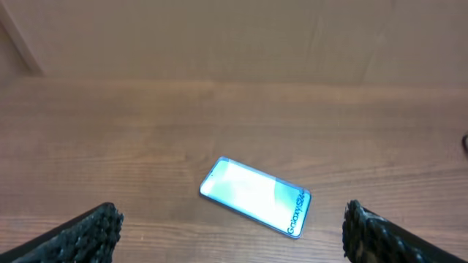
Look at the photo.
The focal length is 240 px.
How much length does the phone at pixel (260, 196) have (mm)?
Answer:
That's around 156 millimeters.
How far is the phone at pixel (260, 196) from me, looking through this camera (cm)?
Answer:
35.1 centimeters from the camera.
